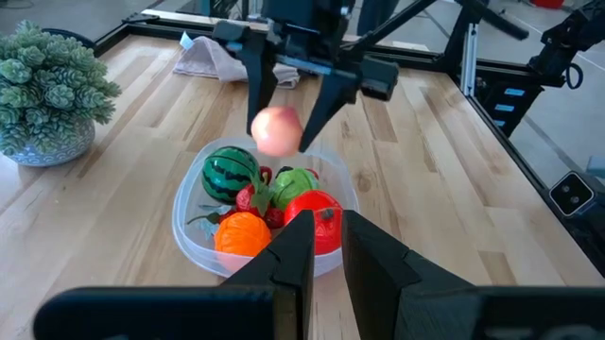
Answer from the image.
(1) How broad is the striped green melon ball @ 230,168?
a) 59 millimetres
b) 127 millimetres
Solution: a
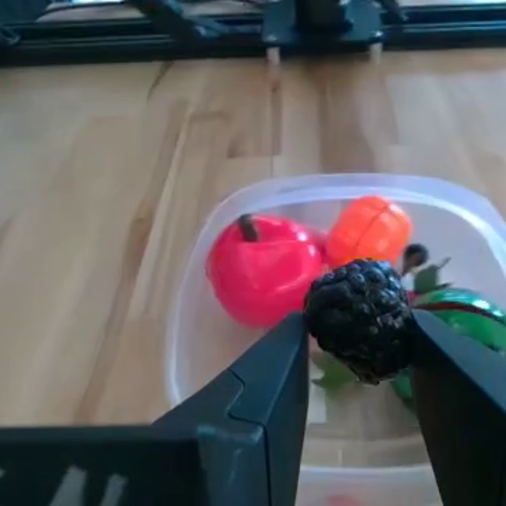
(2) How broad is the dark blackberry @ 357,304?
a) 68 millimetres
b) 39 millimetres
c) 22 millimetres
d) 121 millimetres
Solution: c
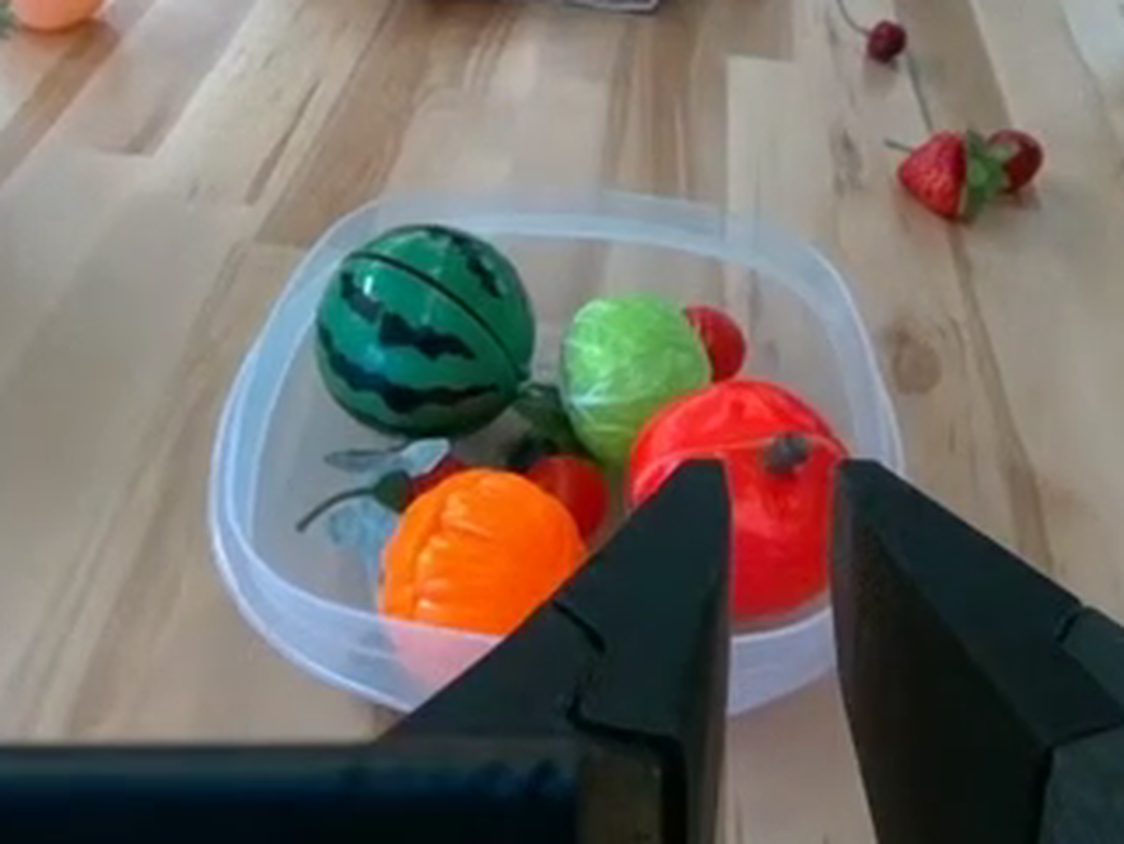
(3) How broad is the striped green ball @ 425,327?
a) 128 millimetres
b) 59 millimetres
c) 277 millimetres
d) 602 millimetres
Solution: b
